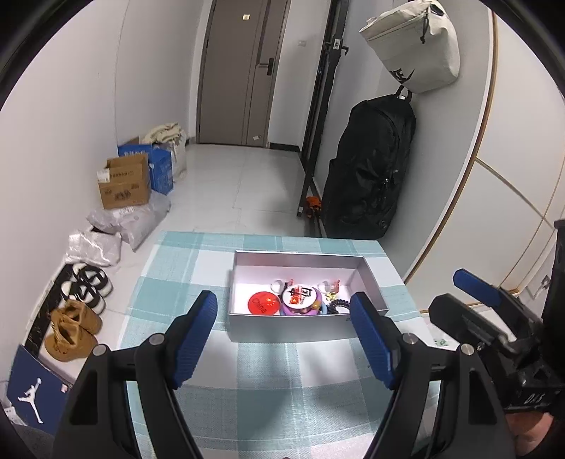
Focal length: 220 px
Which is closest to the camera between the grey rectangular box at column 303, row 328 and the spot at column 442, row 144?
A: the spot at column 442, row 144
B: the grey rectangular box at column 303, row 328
B
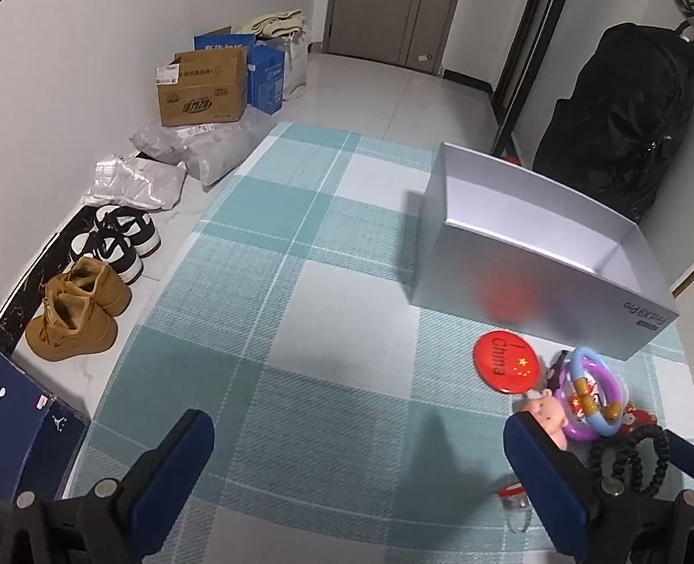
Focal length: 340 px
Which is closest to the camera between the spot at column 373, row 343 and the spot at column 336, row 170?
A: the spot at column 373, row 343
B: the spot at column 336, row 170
A
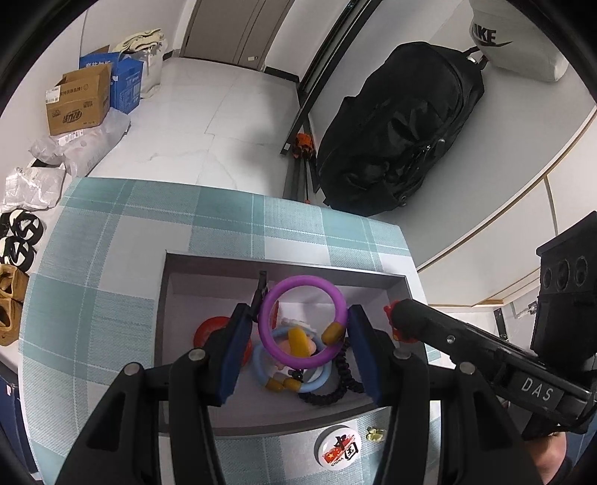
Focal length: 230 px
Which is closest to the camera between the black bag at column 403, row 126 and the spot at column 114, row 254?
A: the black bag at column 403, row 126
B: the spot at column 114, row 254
B
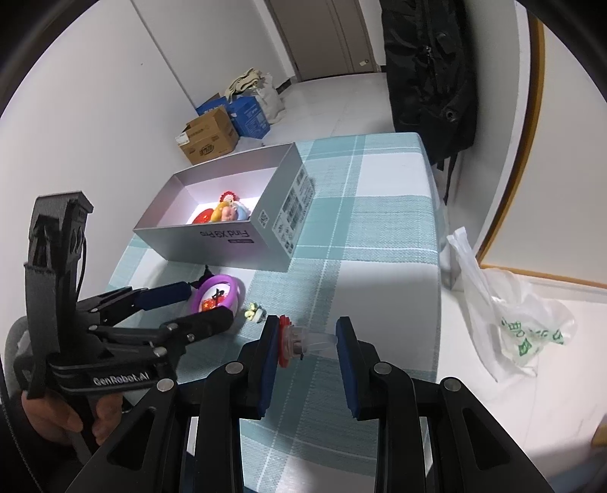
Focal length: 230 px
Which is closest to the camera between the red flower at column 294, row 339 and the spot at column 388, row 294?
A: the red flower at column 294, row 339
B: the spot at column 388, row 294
A
